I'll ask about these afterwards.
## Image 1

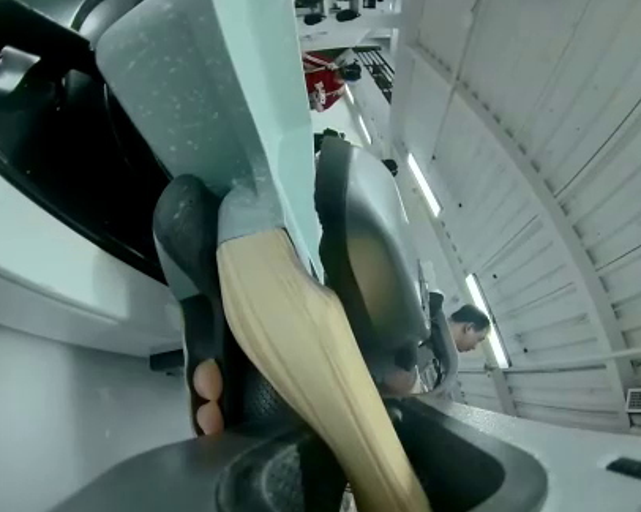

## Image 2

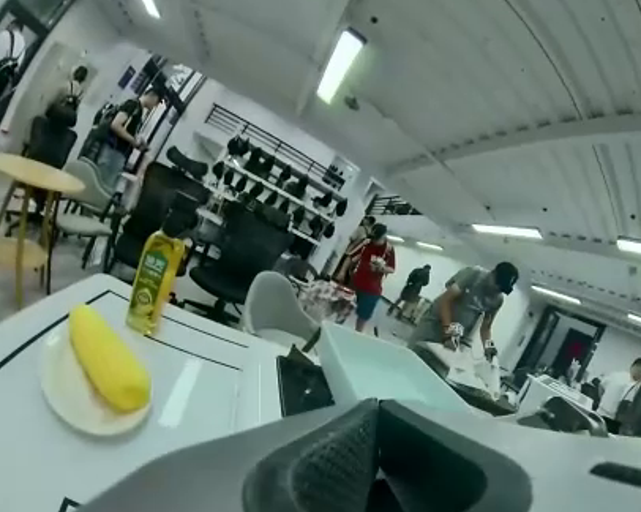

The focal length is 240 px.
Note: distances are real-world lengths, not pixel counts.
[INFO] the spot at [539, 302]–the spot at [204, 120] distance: 33 ft.
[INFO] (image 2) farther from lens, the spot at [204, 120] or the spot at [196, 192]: The spot at [204, 120].
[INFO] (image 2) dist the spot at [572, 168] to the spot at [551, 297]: 11 ft.
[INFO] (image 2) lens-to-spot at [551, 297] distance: 11 ft.
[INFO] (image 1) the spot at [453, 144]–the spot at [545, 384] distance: 10 ft.
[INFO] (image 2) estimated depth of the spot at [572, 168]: 5 ft.
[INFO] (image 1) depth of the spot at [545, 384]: 5 ft.
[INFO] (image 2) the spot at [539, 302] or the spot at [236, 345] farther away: The spot at [539, 302].
